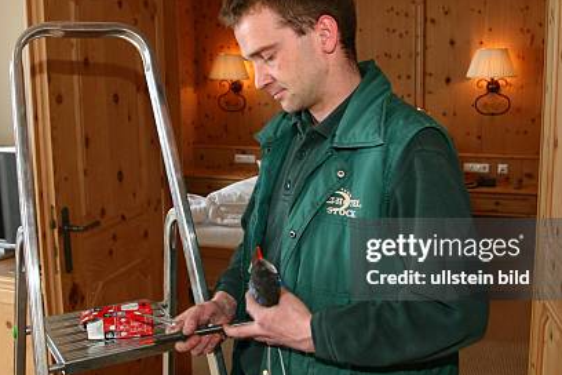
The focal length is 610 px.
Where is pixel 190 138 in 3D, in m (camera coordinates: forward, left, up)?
(6.32, 0.93, 0.51)

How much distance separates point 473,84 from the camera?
209 inches

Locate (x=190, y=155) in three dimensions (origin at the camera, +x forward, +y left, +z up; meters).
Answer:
(6.28, 0.93, 0.33)

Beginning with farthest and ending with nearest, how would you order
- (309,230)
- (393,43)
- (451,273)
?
(393,43) → (309,230) → (451,273)

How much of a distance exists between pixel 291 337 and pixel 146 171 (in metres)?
1.81

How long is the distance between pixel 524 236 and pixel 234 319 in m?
2.13

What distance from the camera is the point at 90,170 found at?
2364 mm

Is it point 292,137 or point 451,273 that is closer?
point 451,273

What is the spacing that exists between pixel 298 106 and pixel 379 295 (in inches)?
16.2

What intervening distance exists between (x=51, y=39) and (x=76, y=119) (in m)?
0.31

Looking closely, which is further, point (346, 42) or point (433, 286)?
point (346, 42)

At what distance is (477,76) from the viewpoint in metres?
5.03

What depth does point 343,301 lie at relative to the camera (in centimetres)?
120

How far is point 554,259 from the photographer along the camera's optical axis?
7.26 ft

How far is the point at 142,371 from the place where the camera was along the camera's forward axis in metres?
2.89

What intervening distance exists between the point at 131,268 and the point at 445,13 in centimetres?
380

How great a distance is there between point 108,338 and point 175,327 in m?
0.13

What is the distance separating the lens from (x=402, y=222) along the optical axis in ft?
3.56

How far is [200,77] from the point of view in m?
6.29

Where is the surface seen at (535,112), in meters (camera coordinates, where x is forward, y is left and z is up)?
(5.15, -2.13, 0.63)

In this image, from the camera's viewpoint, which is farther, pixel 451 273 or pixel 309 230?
pixel 309 230

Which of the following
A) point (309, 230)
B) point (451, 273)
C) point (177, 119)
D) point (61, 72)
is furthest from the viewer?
point (177, 119)

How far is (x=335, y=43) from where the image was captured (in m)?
1.22
